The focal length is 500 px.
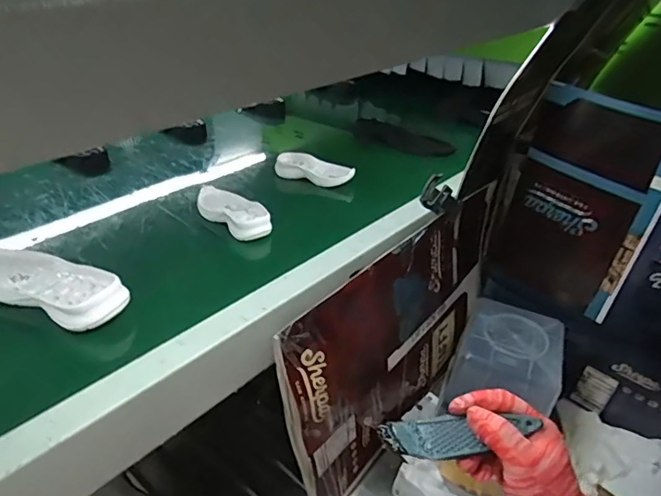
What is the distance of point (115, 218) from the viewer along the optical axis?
2.360 ft

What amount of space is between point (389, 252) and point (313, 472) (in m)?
0.30

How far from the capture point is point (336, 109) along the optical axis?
1.52 m

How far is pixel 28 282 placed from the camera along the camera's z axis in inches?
21.99

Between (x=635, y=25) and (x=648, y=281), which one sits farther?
(x=635, y=25)

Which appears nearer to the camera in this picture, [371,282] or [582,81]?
[371,282]

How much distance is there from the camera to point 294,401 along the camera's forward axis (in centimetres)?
57.0

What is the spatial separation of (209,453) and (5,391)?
1.227ft

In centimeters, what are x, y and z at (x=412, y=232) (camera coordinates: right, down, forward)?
(11.2, -2.2, 69.5)

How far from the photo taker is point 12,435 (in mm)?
383

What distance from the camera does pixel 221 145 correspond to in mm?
1754

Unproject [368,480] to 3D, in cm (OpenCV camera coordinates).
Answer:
(5.4, 33.7, 72.3)

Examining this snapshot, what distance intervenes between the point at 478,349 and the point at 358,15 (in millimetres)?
761

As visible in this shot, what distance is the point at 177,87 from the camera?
1.55 m

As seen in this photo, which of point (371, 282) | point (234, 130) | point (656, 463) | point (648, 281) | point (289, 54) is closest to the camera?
point (371, 282)

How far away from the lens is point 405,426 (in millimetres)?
451

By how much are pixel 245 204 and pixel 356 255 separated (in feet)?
0.65

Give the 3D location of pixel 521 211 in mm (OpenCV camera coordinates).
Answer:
(295, -57, 796)

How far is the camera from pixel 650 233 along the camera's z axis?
0.67 m

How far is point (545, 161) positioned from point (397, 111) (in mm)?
674

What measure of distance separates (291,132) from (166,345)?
4.097 ft

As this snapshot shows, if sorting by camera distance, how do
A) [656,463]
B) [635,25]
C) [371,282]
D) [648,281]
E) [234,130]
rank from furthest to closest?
[234,130] → [635,25] → [656,463] → [648,281] → [371,282]

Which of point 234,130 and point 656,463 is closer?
point 656,463
